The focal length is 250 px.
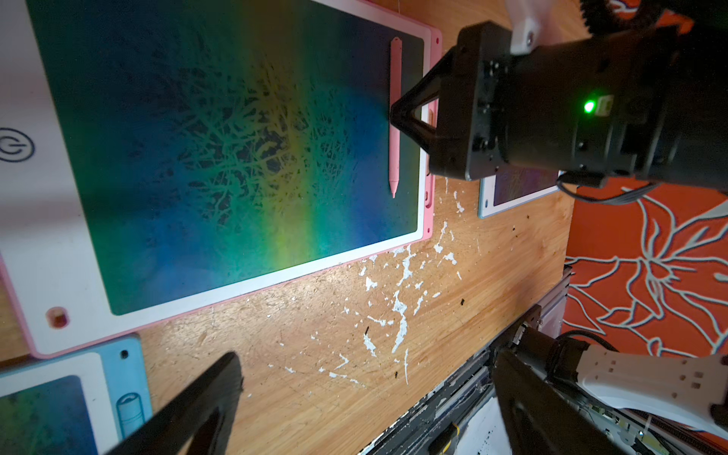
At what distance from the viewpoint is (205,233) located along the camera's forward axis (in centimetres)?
15.3

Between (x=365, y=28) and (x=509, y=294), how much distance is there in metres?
0.447

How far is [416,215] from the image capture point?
0.864 feet

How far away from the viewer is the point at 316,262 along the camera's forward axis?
0.203m

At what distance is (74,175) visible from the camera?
4.63 inches

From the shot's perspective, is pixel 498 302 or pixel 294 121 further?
pixel 498 302

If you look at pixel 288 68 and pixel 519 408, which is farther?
pixel 288 68

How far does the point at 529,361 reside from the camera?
477 millimetres

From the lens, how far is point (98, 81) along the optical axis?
11.6 cm

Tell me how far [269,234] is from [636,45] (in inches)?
8.20

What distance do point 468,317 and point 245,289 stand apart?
32.3 centimetres

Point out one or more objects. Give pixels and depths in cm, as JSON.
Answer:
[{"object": "pink-rimmed writing tablet", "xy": [198, 158], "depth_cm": 14.4}, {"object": "pink stylus", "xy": [394, 152], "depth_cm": 23.1}]

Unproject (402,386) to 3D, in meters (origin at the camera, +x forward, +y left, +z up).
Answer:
(0.309, -0.043, -0.186)

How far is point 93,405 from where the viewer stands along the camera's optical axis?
0.136 meters

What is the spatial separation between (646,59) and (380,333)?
25.7 cm

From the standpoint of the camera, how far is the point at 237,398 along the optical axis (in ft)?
0.313

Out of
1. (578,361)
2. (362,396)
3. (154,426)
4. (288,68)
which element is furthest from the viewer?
(578,361)

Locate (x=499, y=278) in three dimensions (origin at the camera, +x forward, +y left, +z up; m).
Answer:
(0.419, -0.218, -0.087)
